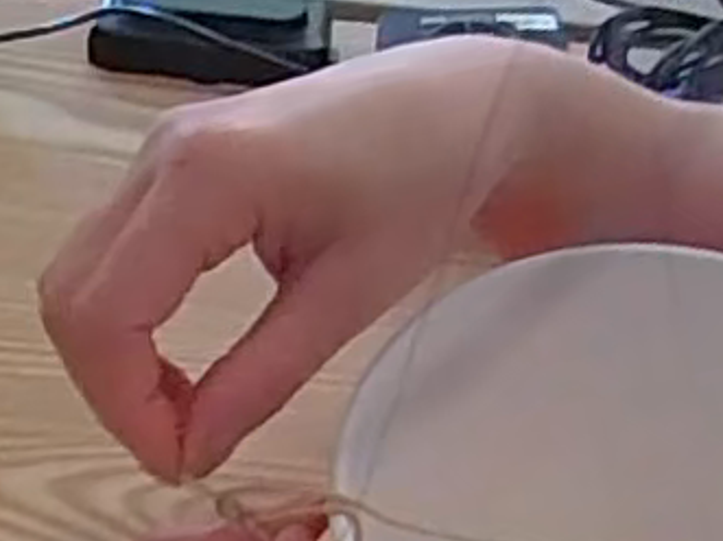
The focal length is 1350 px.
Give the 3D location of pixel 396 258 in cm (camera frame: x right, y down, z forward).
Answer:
(0.8, -0.3, 31.0)

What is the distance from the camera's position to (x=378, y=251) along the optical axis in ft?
1.006

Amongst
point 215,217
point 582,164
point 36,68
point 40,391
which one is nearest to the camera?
point 215,217

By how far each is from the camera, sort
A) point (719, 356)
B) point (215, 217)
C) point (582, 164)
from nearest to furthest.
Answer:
point (215, 217)
point (582, 164)
point (719, 356)

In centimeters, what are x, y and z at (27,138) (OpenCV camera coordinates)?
(-14.2, -5.6, 56.6)

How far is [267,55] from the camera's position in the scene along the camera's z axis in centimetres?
59.5

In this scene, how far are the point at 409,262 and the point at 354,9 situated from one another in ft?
1.144

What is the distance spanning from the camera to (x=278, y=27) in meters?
0.597

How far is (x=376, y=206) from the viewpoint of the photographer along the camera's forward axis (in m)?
0.304

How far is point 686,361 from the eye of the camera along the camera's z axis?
0.404m

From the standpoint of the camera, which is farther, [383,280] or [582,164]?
[582,164]

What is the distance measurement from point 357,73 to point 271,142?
36 mm

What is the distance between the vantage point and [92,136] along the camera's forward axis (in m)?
0.568

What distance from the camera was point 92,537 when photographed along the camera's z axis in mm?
437

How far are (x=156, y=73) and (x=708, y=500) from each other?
317mm

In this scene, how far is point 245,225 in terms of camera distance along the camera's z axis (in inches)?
11.40

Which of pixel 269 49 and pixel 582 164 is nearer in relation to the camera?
pixel 582 164

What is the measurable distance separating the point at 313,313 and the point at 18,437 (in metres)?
0.196

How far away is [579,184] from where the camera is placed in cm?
35.4

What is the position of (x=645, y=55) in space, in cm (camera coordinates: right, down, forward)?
(12.6, -9.6, 61.6)

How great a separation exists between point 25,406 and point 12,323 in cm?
4.0

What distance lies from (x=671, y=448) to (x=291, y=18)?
28.1 cm

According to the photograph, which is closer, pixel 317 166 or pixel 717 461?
pixel 317 166
